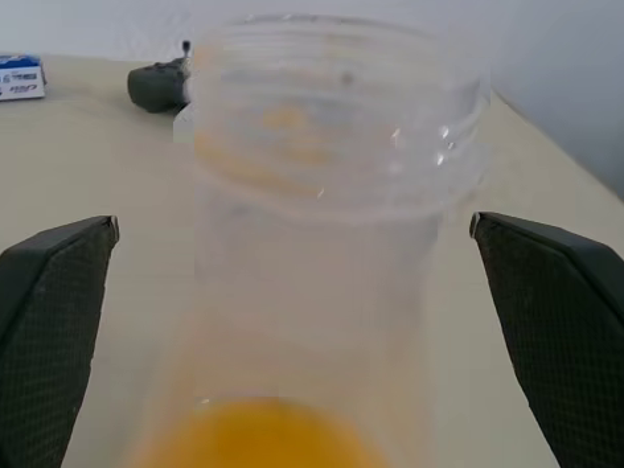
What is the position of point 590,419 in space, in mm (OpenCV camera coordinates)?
(36, 24, 72)

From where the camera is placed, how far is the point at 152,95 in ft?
1.46

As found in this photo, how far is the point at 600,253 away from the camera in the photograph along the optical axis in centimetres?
7.8

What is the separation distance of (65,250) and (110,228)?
2.6cm

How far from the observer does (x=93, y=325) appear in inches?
3.45

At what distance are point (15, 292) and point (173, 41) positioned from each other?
61.0cm

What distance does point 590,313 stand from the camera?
0.07 meters

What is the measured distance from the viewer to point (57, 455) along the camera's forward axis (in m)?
0.07

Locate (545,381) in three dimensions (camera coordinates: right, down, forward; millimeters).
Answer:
(35, 22, 82)

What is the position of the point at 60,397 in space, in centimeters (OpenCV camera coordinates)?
(-3.5, 2.3, 7.2)

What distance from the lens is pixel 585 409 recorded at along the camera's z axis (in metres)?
0.07

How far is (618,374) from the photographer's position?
67mm

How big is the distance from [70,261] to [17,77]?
461mm

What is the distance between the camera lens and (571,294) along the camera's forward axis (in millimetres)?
75

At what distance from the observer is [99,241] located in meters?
0.09
